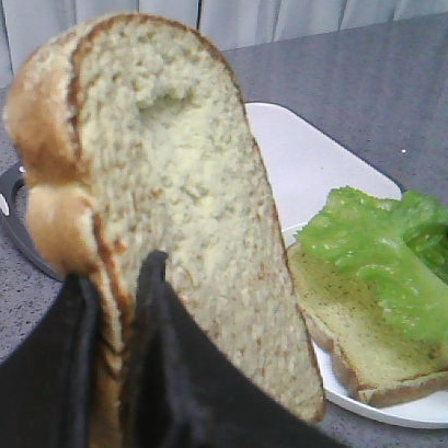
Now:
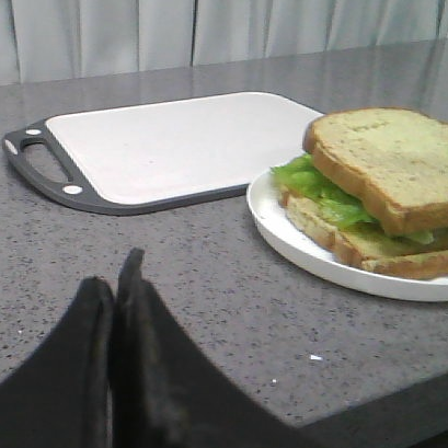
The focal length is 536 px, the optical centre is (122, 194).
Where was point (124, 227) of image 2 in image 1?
hidden
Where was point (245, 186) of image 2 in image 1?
hidden
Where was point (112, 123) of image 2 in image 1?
hidden
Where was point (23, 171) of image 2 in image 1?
[14, 237]
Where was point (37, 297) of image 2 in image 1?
hidden
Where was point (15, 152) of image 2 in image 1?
[7, 212]
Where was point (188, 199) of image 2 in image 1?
hidden
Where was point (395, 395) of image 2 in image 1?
out of view
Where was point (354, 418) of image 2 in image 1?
out of view
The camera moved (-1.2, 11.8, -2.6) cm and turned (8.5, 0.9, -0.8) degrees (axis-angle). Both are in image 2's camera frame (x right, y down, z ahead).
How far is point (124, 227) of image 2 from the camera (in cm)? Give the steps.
Match in image 1: hidden, so can't triangulate
Depth: about 40.0 cm
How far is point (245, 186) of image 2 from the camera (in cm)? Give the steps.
Match in image 1: hidden, so can't triangulate
Depth: about 44.6 cm
